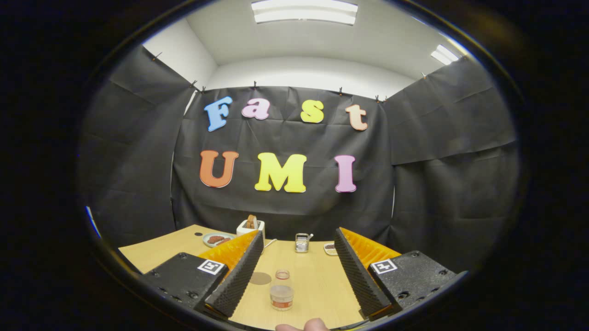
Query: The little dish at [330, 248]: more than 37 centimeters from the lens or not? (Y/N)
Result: Y
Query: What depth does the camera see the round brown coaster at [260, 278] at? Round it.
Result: approximately 39 centimeters
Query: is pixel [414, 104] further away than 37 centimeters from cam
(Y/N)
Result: Y
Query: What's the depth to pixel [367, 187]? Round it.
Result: approximately 102 centimeters
